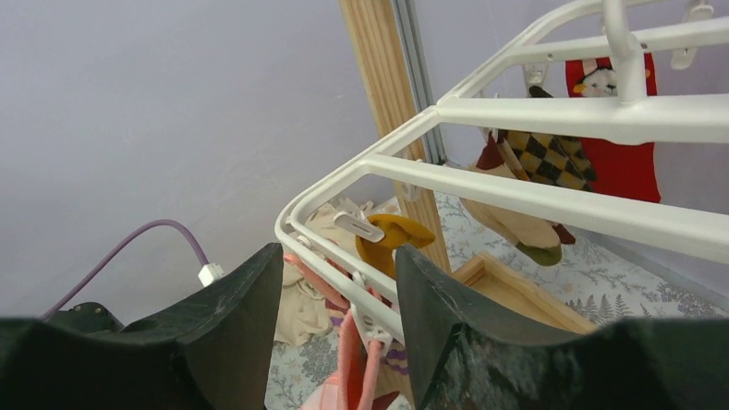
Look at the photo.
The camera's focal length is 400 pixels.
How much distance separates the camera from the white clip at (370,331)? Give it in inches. 8.7
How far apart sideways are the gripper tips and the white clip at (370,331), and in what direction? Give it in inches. right: 0.7
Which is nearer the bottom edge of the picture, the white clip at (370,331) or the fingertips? the white clip at (370,331)
